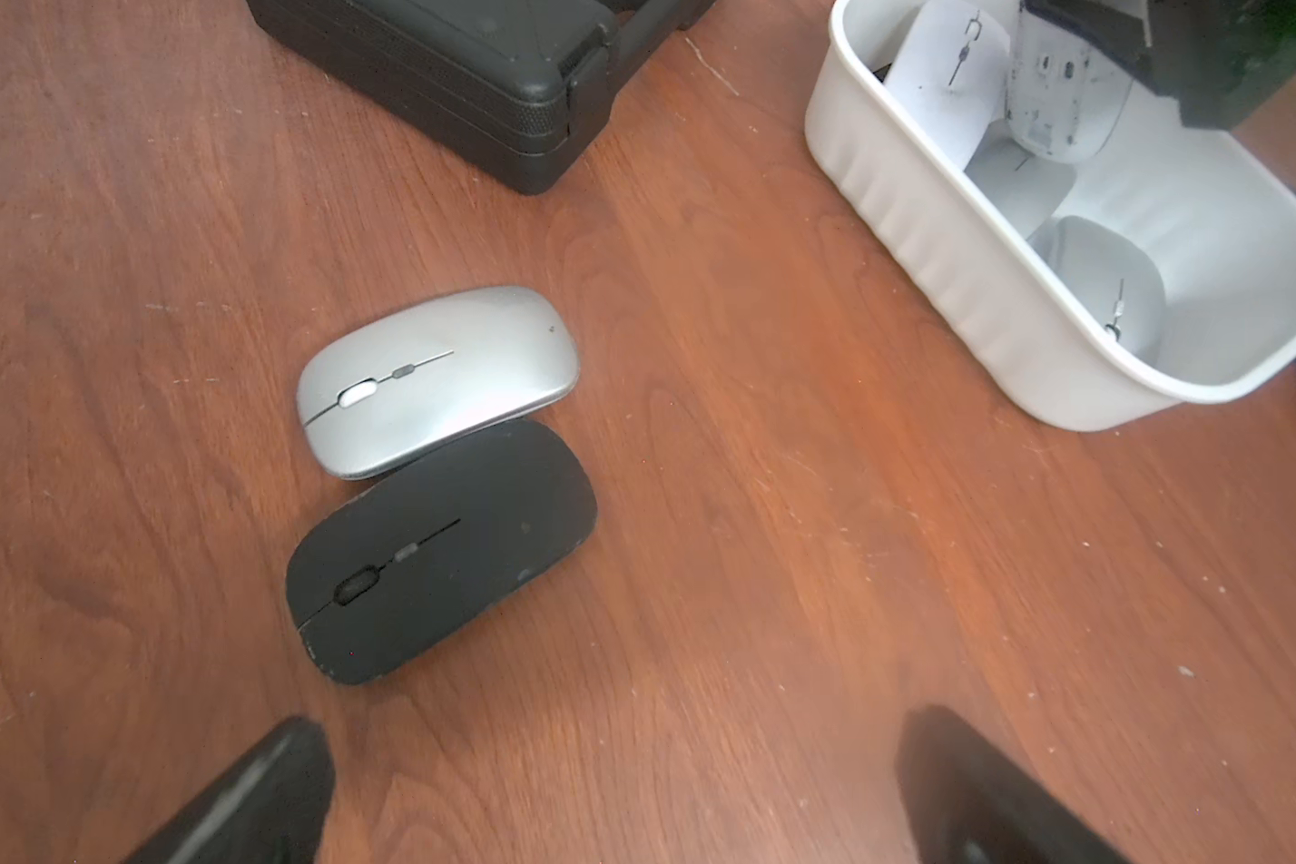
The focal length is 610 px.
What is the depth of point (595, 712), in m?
0.219
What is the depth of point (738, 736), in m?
0.222
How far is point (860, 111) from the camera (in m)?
0.298
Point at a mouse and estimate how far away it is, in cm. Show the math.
Location: (463, 362)
Opposite edges: (304, 428), (561, 321)
Apparent size = √((561 − 304)² + (428 − 321)²) = 278 px
True size ≈ 10.7 cm
Distance = focal length × true size / apparent size = 610 × 10.7 / 278 = 23.5 cm
